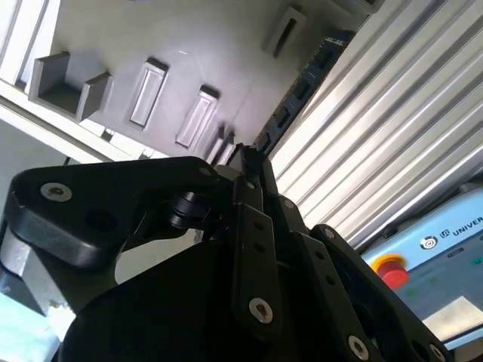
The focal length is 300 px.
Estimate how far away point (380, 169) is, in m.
0.303
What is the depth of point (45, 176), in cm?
7.4
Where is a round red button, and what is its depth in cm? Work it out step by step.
Location: (391, 271)
Edge pixels: (383, 263), (403, 283)
Apparent size = sqrt((403 - 383)^2 + (283 - 263)^2) = 28 px
True size: about 2.8 cm
Depth = focal length * true size / apparent size = 300 * 2.8 / 28 = 30.0 cm
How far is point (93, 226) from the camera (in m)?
0.069
